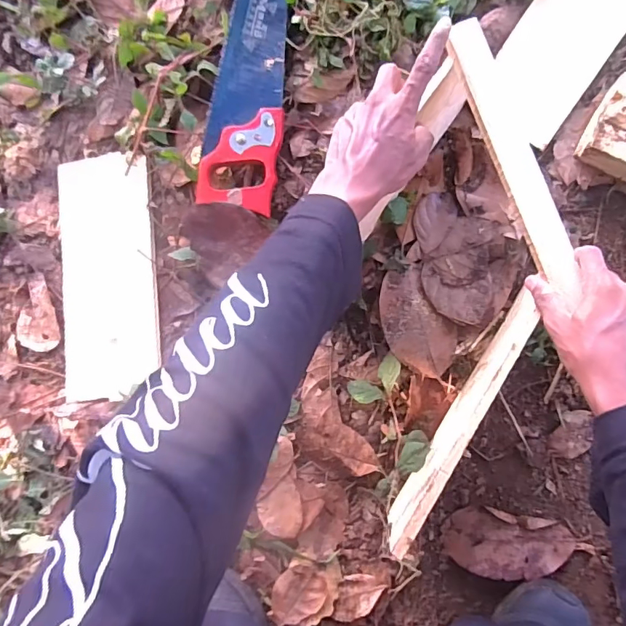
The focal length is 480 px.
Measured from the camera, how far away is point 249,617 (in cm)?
54.6

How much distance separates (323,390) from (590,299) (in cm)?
31.8

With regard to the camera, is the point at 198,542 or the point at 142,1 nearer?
the point at 198,542

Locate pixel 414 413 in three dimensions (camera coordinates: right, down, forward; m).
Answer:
(0.118, 0.112, 0.520)

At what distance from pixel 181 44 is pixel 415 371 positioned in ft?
1.62

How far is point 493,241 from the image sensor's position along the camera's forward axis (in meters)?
0.51

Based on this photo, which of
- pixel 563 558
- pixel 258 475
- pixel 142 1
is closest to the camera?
pixel 258 475

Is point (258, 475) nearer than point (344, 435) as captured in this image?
Yes

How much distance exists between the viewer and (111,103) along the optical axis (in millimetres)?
671

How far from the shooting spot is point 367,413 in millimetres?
563

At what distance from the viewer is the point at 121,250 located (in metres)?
0.65

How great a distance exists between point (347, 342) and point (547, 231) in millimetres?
268

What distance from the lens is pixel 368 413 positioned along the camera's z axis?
563mm

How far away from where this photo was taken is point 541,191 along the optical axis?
40.4cm

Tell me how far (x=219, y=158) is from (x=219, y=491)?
1.437ft

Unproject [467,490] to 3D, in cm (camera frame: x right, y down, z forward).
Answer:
(18.6, 20.8, 53.6)

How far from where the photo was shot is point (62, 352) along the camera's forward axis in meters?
0.67

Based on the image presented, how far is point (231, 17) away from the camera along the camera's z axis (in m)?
0.60

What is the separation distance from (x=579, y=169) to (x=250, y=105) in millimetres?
399

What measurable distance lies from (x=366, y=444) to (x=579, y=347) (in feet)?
0.93

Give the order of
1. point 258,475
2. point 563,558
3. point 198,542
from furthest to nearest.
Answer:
point 563,558 > point 258,475 > point 198,542

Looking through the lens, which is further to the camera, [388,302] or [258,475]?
[388,302]

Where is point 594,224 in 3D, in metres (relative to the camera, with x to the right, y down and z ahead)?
(0.328, -0.102, 0.506)
